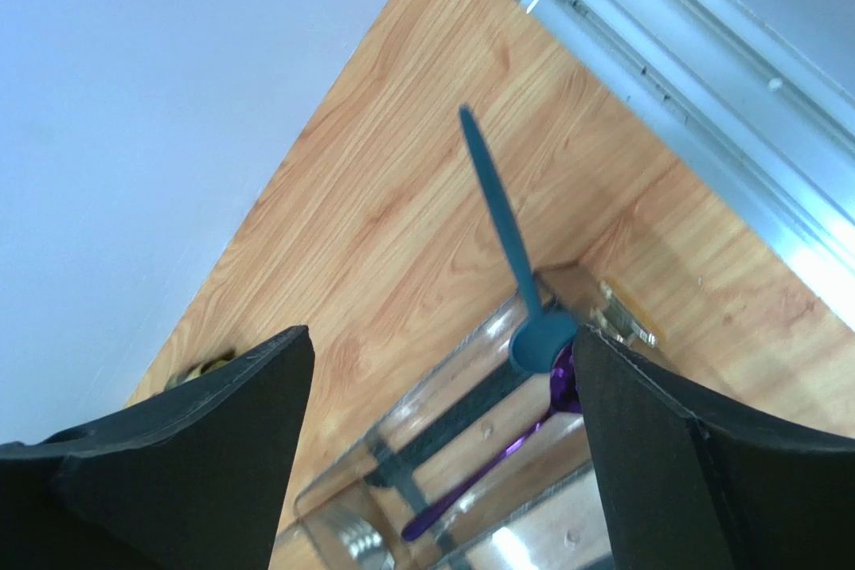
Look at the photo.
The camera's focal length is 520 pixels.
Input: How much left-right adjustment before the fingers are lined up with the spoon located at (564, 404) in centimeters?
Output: right 6.8
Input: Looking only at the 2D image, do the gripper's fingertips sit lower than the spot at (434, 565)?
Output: no
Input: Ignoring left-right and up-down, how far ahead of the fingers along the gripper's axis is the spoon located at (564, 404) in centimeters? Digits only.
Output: 4.6
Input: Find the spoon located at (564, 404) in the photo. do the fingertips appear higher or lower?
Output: higher
